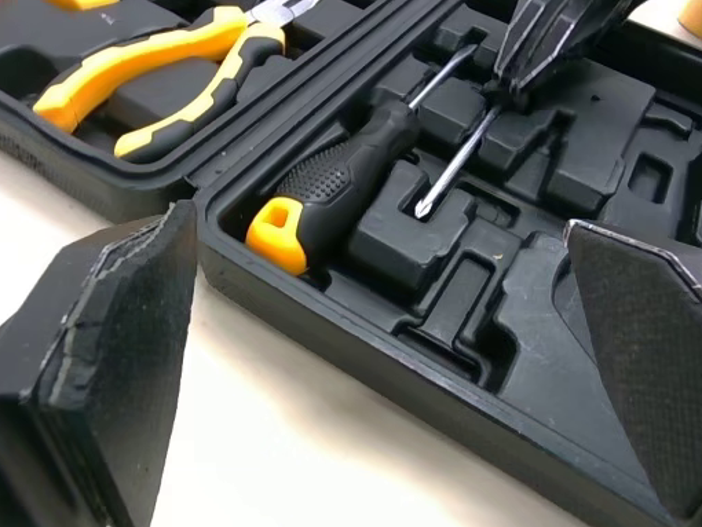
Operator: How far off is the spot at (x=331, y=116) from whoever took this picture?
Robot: about 7.7 in
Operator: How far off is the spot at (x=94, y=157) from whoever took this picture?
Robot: about 6.6 in
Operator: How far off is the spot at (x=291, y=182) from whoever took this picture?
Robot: about 6.8 in
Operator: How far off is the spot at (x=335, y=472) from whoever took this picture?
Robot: about 5.8 in
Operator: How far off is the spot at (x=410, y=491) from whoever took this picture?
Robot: about 5.8 in
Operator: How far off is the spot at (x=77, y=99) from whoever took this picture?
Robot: about 7.2 in
